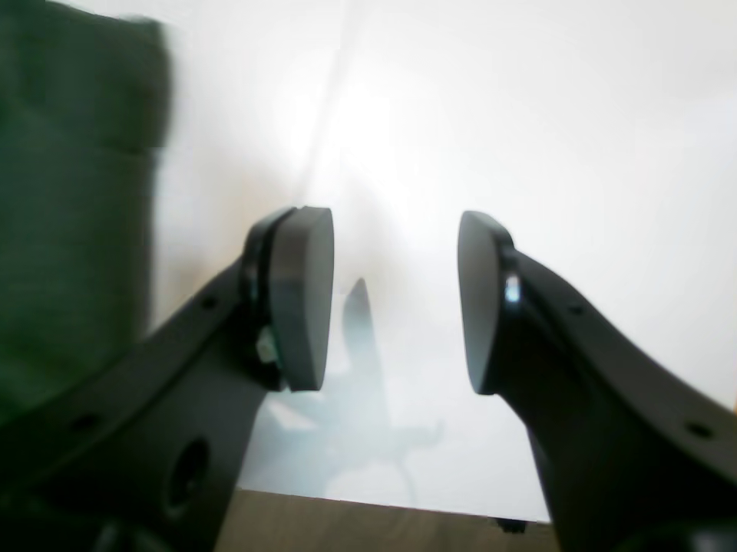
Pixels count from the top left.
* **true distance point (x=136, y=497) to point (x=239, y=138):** 18 centimetres
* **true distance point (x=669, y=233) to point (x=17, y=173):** 37 centimetres
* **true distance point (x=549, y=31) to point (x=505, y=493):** 29 centimetres
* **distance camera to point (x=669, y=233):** 28 centimetres
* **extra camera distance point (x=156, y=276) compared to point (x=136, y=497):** 15 centimetres
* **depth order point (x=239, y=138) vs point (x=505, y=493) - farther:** point (x=505, y=493)
